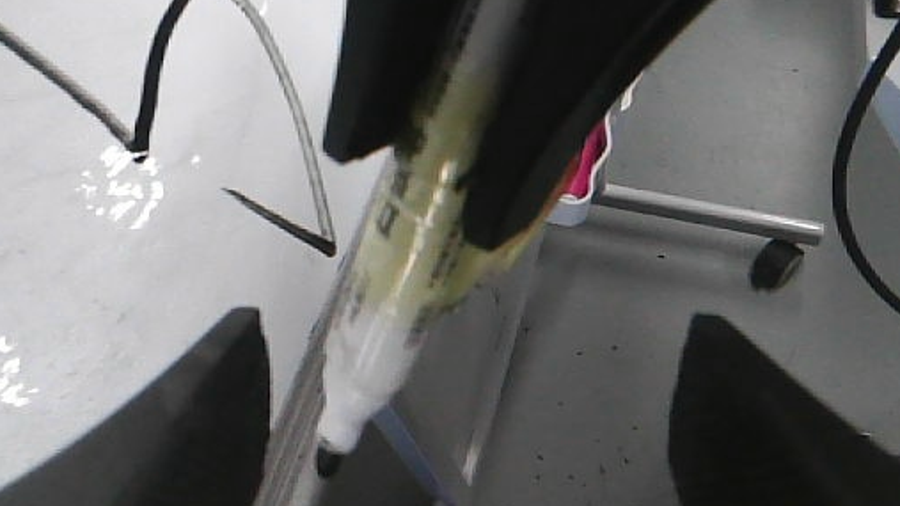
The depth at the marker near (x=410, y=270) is 13.1 cm.
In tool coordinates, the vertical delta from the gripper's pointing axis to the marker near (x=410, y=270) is 0.5 cm up.
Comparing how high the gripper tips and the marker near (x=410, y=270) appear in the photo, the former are lower.
